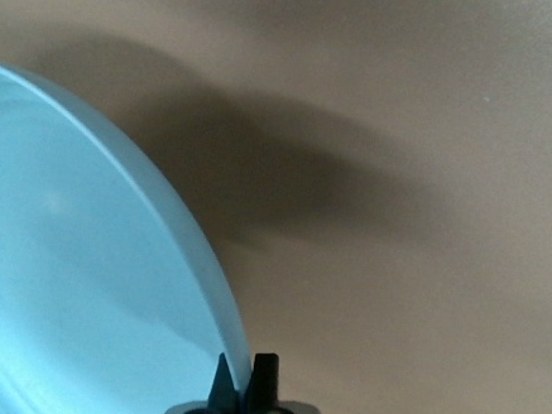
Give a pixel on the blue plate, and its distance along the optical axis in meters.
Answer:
[53,274], 0.208 meters

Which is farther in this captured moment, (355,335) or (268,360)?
(355,335)

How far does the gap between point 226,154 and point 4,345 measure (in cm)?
13.5

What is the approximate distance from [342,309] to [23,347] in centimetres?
15.3

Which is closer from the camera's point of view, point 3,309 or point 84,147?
point 84,147

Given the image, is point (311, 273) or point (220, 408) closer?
point (220, 408)

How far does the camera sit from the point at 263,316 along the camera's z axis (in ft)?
0.884

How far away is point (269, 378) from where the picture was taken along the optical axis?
142mm

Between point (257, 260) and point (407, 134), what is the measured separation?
0.332 feet

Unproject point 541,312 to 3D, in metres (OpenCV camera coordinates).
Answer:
(0.121, 0.048, 0.221)

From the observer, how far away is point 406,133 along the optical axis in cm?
20.3

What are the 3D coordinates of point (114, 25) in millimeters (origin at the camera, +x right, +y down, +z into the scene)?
(-73, -82, 220)

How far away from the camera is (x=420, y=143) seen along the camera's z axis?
8.01 inches

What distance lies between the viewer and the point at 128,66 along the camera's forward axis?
0.744 feet

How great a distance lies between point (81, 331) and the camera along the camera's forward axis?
0.702ft

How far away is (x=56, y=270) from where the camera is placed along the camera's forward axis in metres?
0.206

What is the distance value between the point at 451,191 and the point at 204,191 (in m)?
0.117

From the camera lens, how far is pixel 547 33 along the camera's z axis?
172mm
